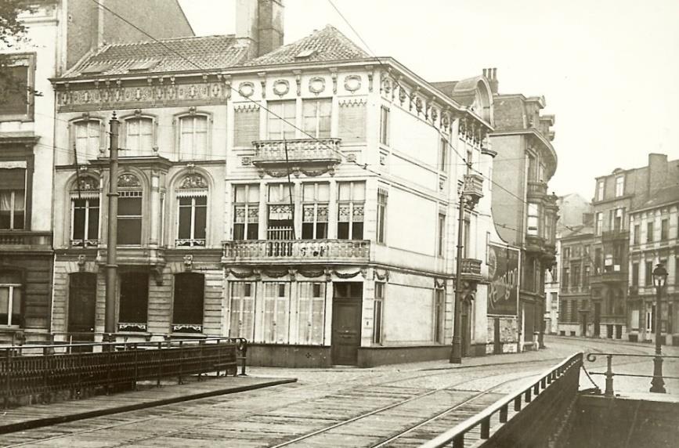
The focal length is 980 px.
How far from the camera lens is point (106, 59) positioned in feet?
127

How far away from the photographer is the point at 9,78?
2206 cm

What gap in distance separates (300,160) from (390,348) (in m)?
7.37

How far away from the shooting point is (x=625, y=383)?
28.0 m

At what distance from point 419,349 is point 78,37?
59.9ft

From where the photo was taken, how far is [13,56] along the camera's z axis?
36.5 m

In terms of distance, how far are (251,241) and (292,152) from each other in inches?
137

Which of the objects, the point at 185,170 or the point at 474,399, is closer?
the point at 474,399

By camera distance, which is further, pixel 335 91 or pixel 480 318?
pixel 480 318

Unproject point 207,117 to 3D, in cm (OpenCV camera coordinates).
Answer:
(-491, -396, 3616)

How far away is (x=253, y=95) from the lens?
35.3 meters

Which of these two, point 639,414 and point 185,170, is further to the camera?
point 185,170

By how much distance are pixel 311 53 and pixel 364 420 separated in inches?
798

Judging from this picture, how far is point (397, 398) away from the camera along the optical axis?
21.2 metres

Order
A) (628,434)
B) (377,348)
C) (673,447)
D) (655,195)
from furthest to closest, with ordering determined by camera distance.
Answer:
(655,195)
(377,348)
(628,434)
(673,447)

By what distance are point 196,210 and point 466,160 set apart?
12912 millimetres

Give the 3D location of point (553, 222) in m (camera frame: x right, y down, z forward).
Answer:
(13.15, -0.07, 60.00)

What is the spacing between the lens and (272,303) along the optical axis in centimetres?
3456

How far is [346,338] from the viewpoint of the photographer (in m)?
33.8

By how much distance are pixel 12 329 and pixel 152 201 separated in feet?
23.6

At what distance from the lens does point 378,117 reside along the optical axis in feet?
111

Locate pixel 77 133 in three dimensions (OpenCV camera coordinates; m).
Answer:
(-10.05, -3.47, 37.38)

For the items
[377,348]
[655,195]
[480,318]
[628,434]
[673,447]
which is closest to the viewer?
[673,447]
